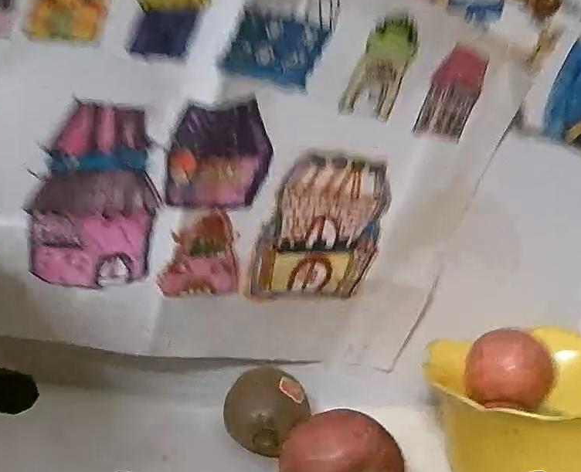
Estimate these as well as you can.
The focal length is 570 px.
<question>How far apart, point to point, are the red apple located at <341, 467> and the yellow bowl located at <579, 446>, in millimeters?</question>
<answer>Approx. 130 millimeters.</answer>
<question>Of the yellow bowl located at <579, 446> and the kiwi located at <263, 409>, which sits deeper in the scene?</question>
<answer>The kiwi.</answer>
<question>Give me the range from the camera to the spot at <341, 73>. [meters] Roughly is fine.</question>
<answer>Approx. 0.33 meters.</answer>
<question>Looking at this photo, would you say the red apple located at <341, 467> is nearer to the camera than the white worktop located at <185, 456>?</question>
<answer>Yes.</answer>
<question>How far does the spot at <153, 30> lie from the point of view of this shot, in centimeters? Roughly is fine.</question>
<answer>Approx. 29 centimeters.</answer>
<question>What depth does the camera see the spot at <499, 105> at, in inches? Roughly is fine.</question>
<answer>Approx. 14 inches.</answer>
